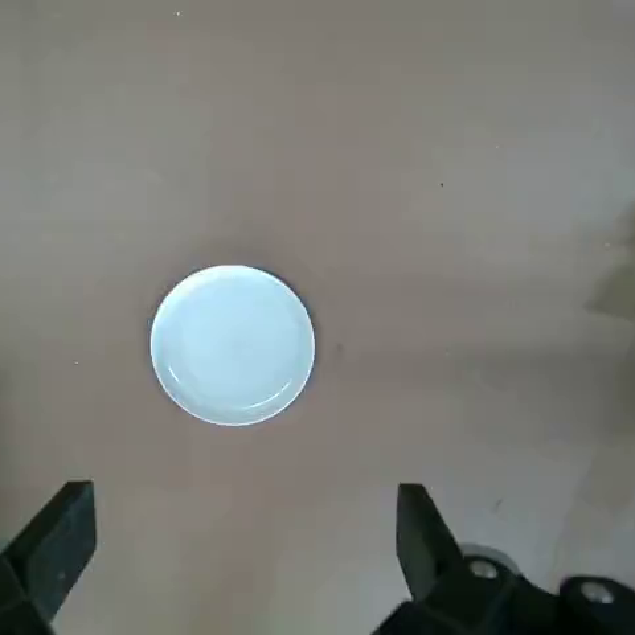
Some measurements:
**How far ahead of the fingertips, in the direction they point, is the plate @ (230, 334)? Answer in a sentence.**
The remaining forward travel before the fingers are even with the plate @ (230, 334) is 16.9 inches.

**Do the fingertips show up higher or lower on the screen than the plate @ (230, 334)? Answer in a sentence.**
In the picture, the fingertips appear lower than the plate @ (230, 334).

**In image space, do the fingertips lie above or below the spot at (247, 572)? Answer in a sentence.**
In the photo, the fingertips are above the spot at (247, 572).

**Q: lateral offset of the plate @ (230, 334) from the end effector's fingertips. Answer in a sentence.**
Centering the tool tip on the plate @ (230, 334) calls for a sideways translation of 2.0 inches to the left.

